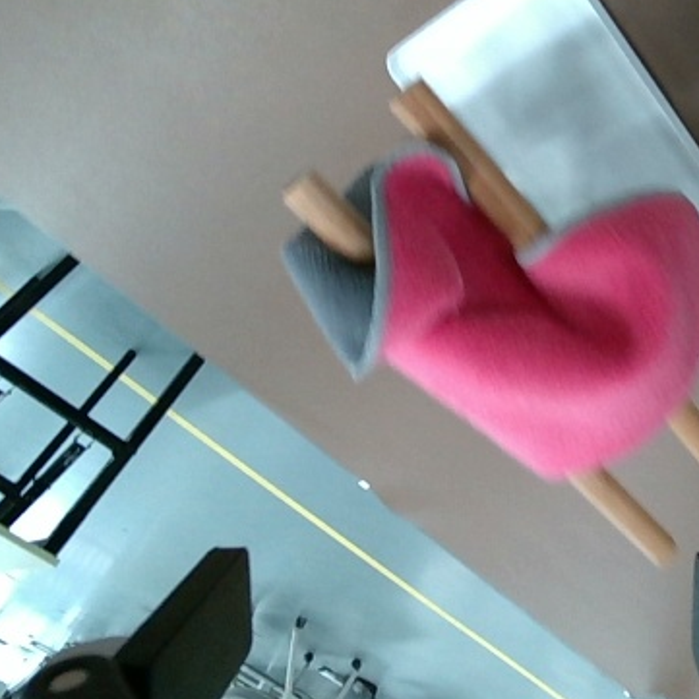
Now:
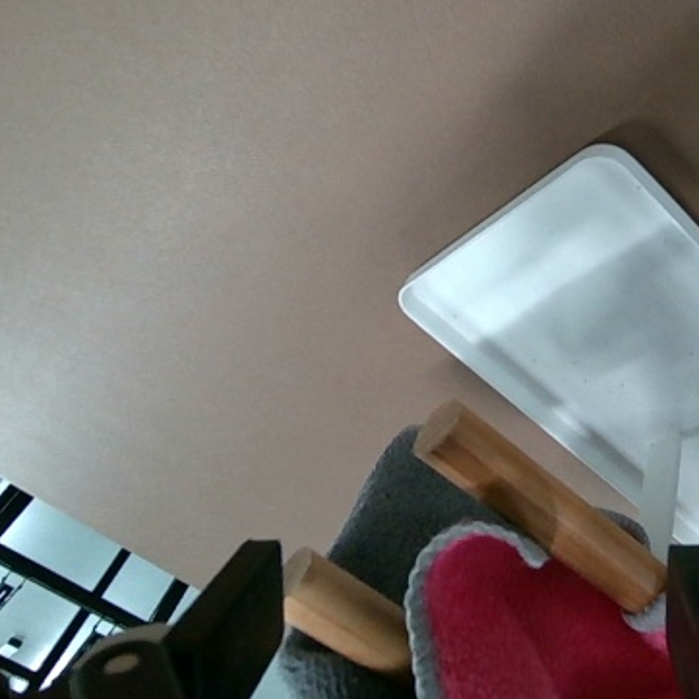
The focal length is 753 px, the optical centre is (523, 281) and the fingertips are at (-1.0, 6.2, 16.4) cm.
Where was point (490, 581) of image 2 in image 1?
[427, 191]
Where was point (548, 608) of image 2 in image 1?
[465, 231]
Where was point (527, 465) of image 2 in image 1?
[461, 129]
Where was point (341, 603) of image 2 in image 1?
[330, 203]
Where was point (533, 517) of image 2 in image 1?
[460, 161]
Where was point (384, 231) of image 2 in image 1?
[381, 7]
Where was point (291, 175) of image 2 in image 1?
out of view
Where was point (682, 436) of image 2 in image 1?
[591, 204]
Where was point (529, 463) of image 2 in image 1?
[463, 129]
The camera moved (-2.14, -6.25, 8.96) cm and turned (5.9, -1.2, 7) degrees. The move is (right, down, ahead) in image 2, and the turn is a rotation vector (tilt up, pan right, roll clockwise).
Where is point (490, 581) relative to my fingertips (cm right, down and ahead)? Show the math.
Match in image 1: (427, 191)
Lens distortion: small
Without the rotation = (427, 191) rotated by (-5.9, 1.2, -7) degrees = (438, 280)
Disparity in y = 280 − 581 = -301 px
Pixels from centre = 280 − 281 = -1 px
Depth = (focal length × move down − pixels from centre × move ahead) ÷ disparity = (753 × (-6.25) − (-1) × 8.96) ÷ (-301) = (-4706.25 − (-8.96)) ÷ (-301) = -4697.29 ÷ (-301) = 15.6 cm
Right of the camera = (x − centre x) × depth ÷ focal length = (490 − 523) × 15.6 ÷ 753 = -0.7 cm
Down from the camera = (y − centre y) × depth ÷ focal length = (581 − 281) × 15.6 ÷ 753 = 6.2 cm
From the fingertips = (right, down, depth) − fingertips = (-0.7, 6.2, 15.6) − (-1.0, 6.2, 16.4) = (0.3, 0.0, -0.8) cm
Would closing now pinch that exact spot? yes
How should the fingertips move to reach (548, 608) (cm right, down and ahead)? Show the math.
Match in image 1: (465, 231)
Lens distortion: small
Without the rotation = (465, 231) rotated by (-5.9, 1.2, -7) degrees = (480, 315)
Disparity in y = 315 − 608 = -293 px
Pixels from centre = 315 − 281 = 34 px
Depth = (focal length × move down − pixels from centre × move ahead) ÷ disparity = (753 × (-6.25) − 34 × 8.96) ÷ (-293) = (-4706.25 − 304.64) ÷ (-293) = -5010.89 ÷ (-293) = 17.1 cm
Right of the camera = (x − centre x) × depth ÷ focal length = (548 − 523) × 17.1 ÷ 753 = 0.6 cm
Down from the camera = (y − centre y) × depth ÷ focal length = (608 − 281) × 17.1 ÷ 753 = 7.4 cm
From the fingertips = (right, down, depth) − fingertips = (0.6, 7.4, 17.1) − (-1.0, 6.2, 16.4) = (1.6, 1.2, 0.7) cm
Would closing now pinch that exact spot? maybe
